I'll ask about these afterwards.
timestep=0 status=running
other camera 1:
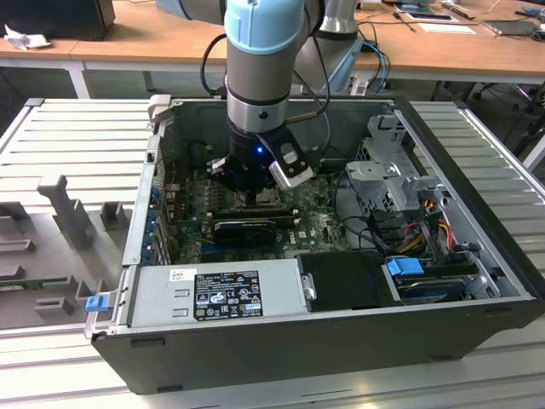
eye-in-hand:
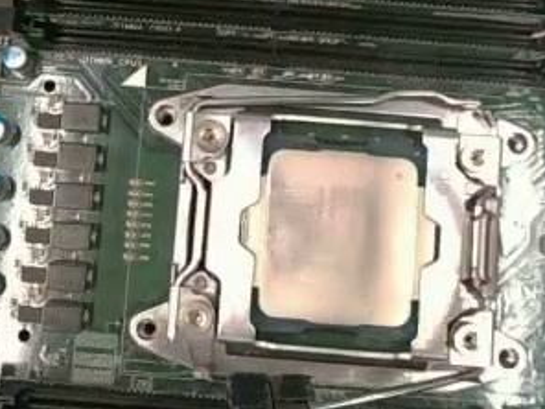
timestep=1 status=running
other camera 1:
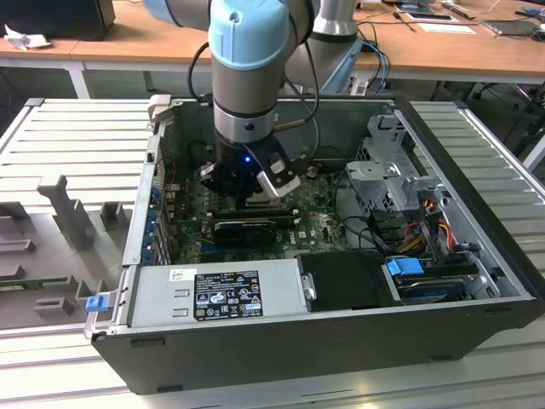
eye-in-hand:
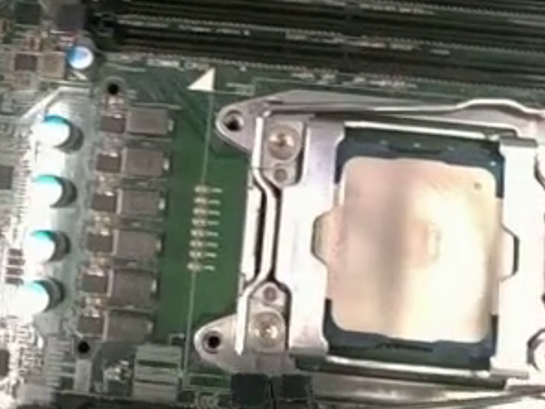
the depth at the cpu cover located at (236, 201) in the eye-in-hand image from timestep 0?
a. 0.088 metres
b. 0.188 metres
b. 0.188 metres
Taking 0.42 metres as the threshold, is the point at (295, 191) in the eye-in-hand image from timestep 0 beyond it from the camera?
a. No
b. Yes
a. No
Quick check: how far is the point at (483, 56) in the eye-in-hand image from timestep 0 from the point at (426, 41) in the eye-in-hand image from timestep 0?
0.016 metres.
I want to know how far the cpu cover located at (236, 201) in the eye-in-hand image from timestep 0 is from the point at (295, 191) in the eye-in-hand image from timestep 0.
0.015 metres.
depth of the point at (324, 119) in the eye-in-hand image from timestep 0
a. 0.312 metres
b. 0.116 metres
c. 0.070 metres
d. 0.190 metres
d. 0.190 metres
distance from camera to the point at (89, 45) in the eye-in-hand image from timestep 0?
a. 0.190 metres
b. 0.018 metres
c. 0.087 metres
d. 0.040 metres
a. 0.190 metres
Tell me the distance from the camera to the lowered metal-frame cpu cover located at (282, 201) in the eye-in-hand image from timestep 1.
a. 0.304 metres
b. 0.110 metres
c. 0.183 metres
c. 0.183 metres
